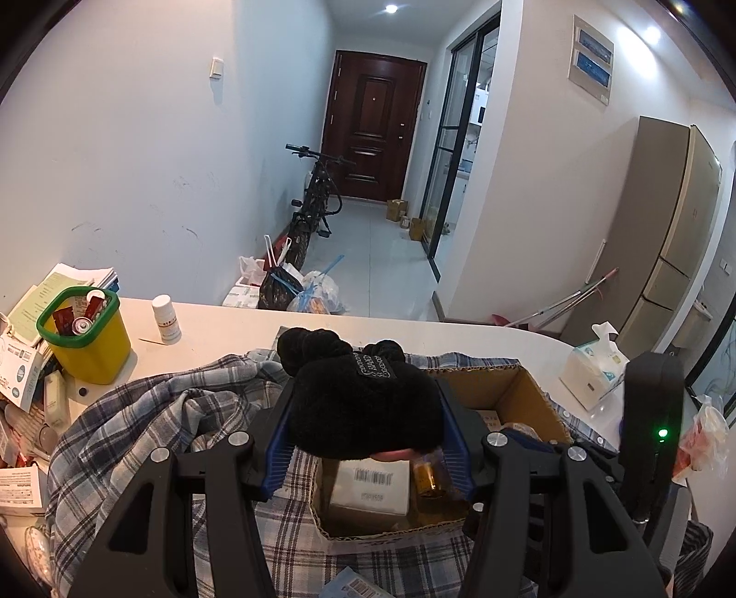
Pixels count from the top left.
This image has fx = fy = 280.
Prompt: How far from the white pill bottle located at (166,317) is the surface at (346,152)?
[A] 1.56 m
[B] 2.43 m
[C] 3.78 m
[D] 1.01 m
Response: [C] 3.78 m

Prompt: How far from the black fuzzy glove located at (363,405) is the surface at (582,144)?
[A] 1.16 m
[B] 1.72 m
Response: [B] 1.72 m

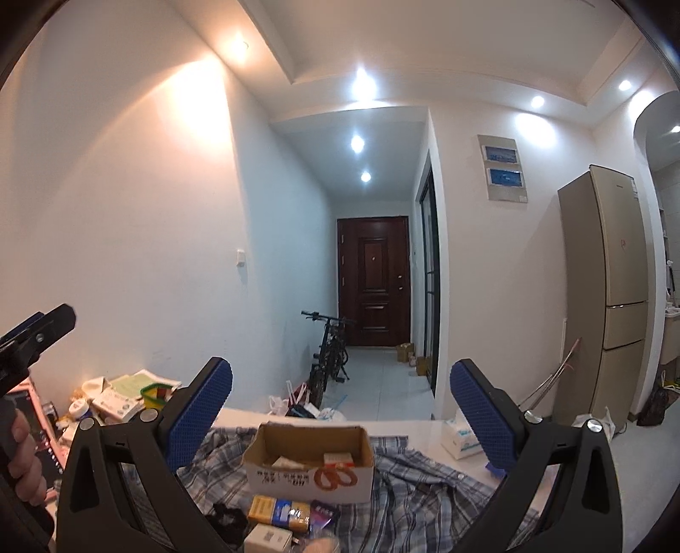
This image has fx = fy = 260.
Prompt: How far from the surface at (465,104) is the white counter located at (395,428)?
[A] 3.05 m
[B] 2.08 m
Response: [B] 2.08 m

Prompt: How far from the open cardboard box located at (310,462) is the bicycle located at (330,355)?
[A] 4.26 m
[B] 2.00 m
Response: [B] 2.00 m

